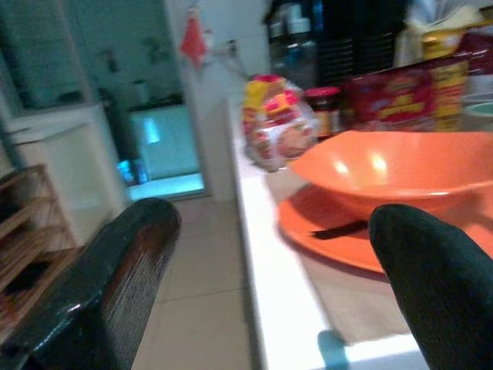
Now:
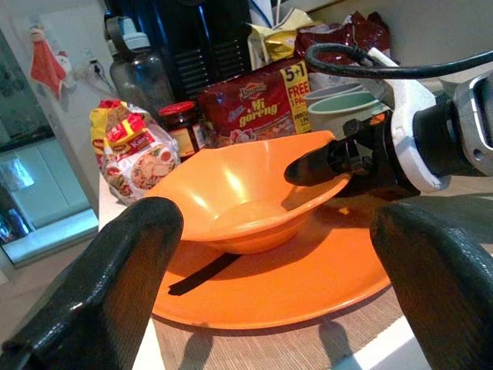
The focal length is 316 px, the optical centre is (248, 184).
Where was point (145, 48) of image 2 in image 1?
[305, 33]
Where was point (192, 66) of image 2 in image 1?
[338, 55]
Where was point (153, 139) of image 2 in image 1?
[299, 115]
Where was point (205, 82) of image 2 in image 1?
[347, 71]
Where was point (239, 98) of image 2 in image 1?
[386, 90]
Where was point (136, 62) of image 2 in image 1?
[295, 45]
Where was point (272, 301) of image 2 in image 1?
hidden
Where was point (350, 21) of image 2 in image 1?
out of view
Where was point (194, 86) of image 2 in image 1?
[334, 75]
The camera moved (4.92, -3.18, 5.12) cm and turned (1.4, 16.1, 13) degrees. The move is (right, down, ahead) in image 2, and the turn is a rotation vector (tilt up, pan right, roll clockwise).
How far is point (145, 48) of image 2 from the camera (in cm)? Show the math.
Match in image 1: (305, 33)
Lens distortion: small
Without the rotation = (305, 33) rotated by (-1.4, -16.1, -13) degrees = (182, 43)
Parallax in x = 182 − 145 = 37 px
Pixels from centre = 182 − 248 = -66 px
Depth = (focal length × move right − pixels from centre × move ahead) / parallax = (316 × 4.92 − (-66) × 5.12) / 37 = (1554.72 − (-337.92)) / 37 = 1892.64 / 37 = 51.2 cm
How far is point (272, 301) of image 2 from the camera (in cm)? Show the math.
Match in image 1: hidden, so can't triangulate
Depth ≈ 19.6 cm
